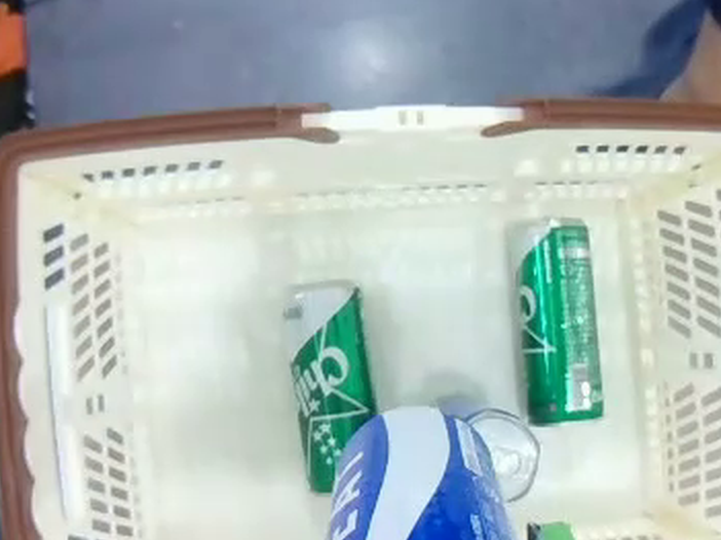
**Question:** what depth is the spot at (366, 235) at
Give it in cm.
**Answer:** 50.2

**Question:** Depth of the basket at (29, 475) from the viewer? Give it in cm.
**Answer:** 28.6

**Question:** depth from camera for the spot at (397, 389)
Give it in cm.
**Answer:** 49.7

**Question:** Depth reading at the spot at (85, 235)? Give it in cm.
**Answer:** 37.9

**Question:** I want to know how far the spot at (633, 393) is from the camera. Give it in cm.
**Answer:** 46.0

**Question:** Is the spot at (245, 384) more remote from the camera than the spot at (494, 3)?
**Answer:** No

**Question:** Guess how far the spot at (54, 356) is from the lens. Give it in cm.
**Answer:** 33.0

